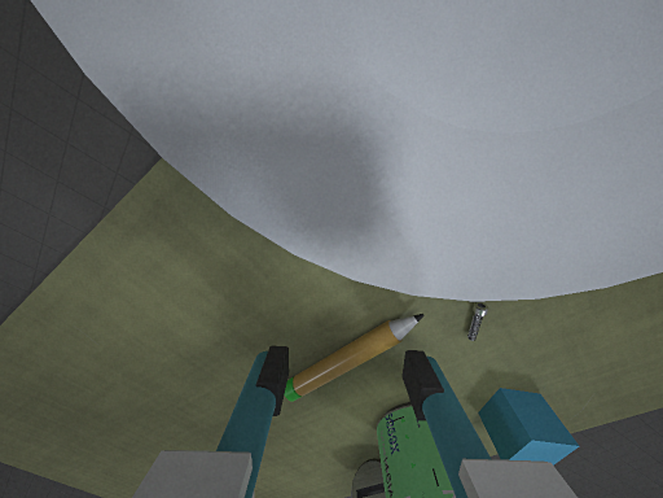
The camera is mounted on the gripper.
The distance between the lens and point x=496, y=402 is 150 mm.
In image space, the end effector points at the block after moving down.
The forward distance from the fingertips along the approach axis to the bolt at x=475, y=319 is 14 mm.
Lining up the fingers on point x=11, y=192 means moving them 133 mm left and 73 mm up.
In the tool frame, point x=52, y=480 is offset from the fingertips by 261 mm left, 186 mm down and 63 mm forward.
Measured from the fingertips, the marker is 15 mm away.
